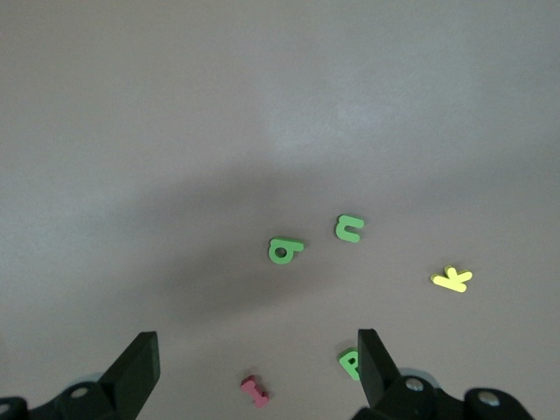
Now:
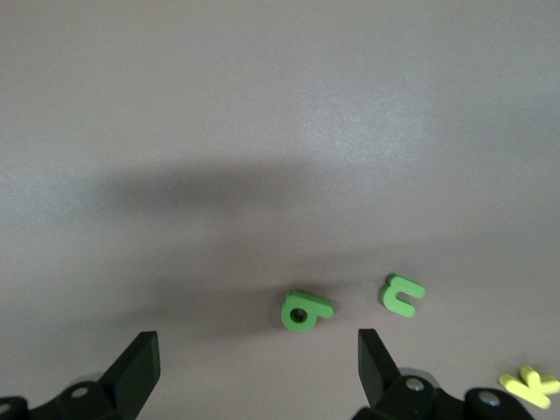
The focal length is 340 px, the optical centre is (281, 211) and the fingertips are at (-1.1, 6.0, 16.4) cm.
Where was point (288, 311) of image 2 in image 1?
[273, 251]
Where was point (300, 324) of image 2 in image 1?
[282, 258]
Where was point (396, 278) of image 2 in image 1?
[342, 216]
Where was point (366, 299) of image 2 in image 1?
[325, 235]
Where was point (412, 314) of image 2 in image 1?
[358, 240]
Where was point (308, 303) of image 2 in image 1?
[286, 243]
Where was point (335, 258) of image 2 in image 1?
[300, 210]
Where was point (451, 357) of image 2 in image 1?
[392, 267]
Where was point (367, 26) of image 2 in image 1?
[292, 50]
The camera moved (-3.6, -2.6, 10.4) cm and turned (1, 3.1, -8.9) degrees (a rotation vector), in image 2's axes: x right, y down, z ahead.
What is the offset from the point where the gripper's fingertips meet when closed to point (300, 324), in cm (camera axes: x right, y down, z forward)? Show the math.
Match in image 1: (282, 258)
Lens distortion: small
Corrected for the turn = (282, 258) rotated by (-1, -3.1, 8.9) degrees = (256, 262)
Disparity in y = 262 - 324 = -62 px
Pixels from centre = 262 - 211 = 51 px
Depth = (focal length × move down - pixels from centre × move ahead) / disparity = (340 × (-2.6) - 51 × 10.4) / (-62) = (-884 - 530.4) / (-62) = -1414.4 / (-62) = 22.8 cm
Right of the camera = (x - centre x) × depth / focal length = (300 - 281) × 22.8 / 340 = 1.3 cm
Down from the camera = (y - centre y) × depth / focal length = (324 - 211) × 22.8 / 340 = 7.6 cm
From the fingertips = (right, down, depth) - fingertips = (1.3, 7.6, 22.8) - (-1.1, 6.0, 16.4) = (2.4, 1.6, 6.4) cm
Between the fingers? no
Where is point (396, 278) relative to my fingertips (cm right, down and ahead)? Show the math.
Match in image 1: (342, 216)
Lens distortion: small
Corrected for the turn = (342, 216) rotated by (-1, -3.1, 8.9) degrees = (321, 230)
Disparity in x = 321 - 396 = -75 px
Pixels from centre = 321 - 281 = 40 px
Depth = (focal length × move right - pixels from centre × move ahead) / disparity = (340 × (-3.6) - 40 × 10.4) / (-75) = (-1224 - 416) / (-75) = -1640 / (-75) = 21.9 cm
Right of the camera = (x - centre x) × depth / focal length = (396 - 281) × 21.9 / 340 = 7.4 cm
Down from the camera = (y - centre y) × depth / focal length = (278 - 211) × 21.9 / 340 = 4.3 cm
From the fingertips = (right, down, depth) - fingertips = (7.4, 4.3, 21.9) - (-1.1, 6.0, 16.4) = (8.5, -1.7, 5.5) cm
Between the fingers? no
